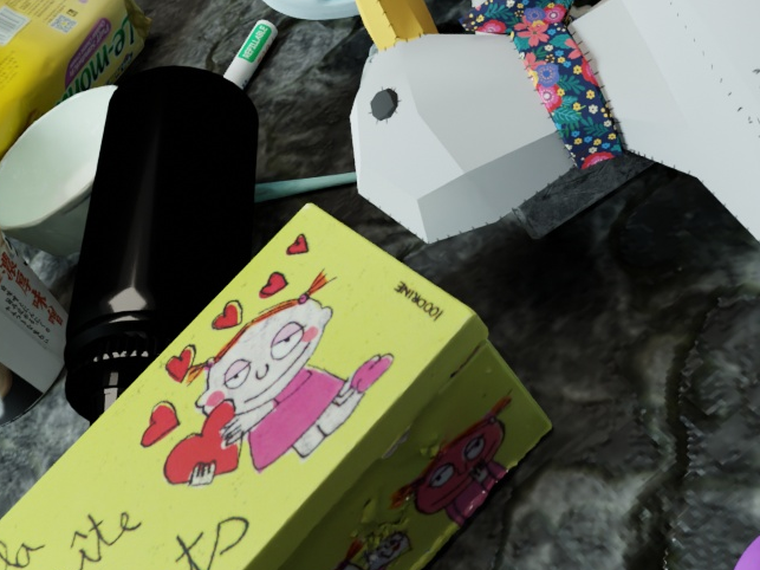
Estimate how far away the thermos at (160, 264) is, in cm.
54.7
